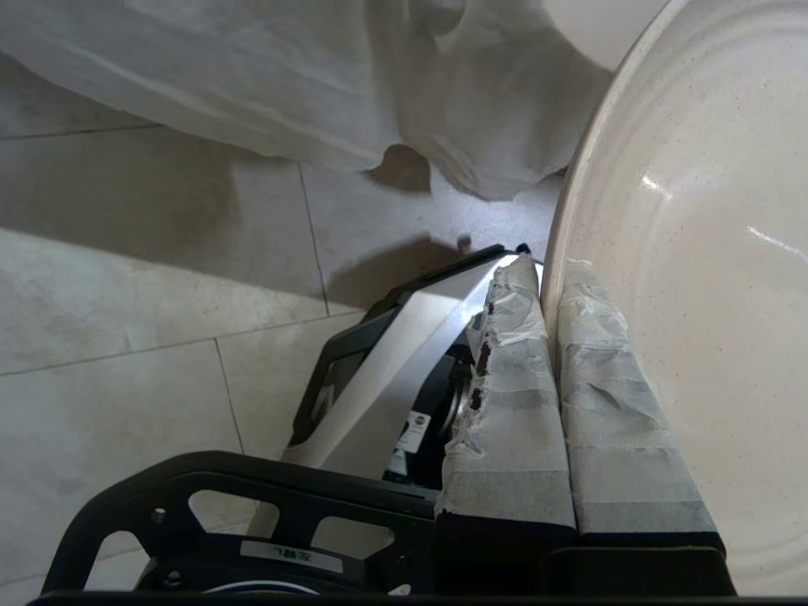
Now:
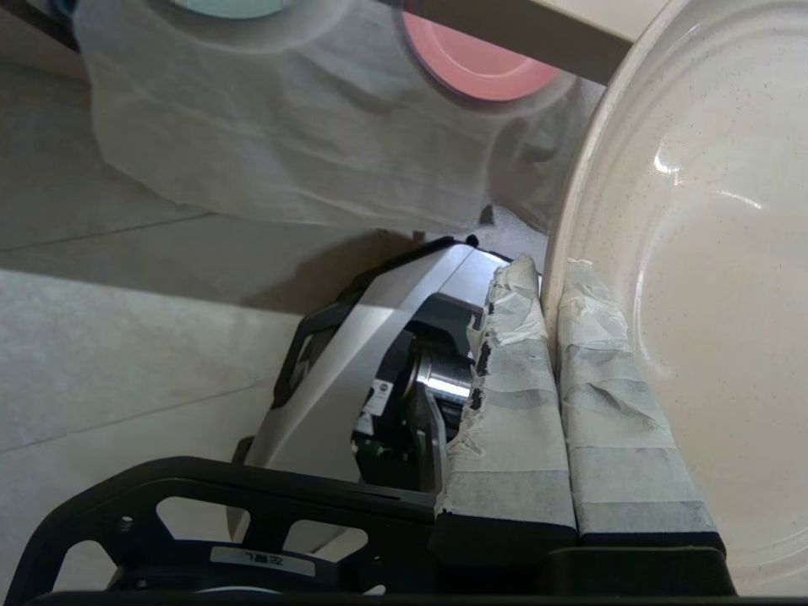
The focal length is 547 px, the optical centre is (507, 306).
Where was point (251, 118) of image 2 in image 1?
out of view
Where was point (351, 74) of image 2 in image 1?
out of view
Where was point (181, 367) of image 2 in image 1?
[31, 324]
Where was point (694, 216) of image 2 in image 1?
moved
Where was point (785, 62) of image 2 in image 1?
moved
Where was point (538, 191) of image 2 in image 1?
[444, 90]
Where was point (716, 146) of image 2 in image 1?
moved
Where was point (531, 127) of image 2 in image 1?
out of view
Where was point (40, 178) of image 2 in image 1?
out of view
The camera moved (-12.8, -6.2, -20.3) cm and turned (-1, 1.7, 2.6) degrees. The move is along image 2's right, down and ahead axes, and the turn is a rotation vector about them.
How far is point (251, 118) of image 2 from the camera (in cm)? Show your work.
Match in image 1: out of view, so can't triangulate
Estimated depth ≈ 54.9 cm
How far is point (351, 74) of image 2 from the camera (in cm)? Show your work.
Match in image 1: out of view, so can't triangulate
Estimated depth ≈ 52.8 cm
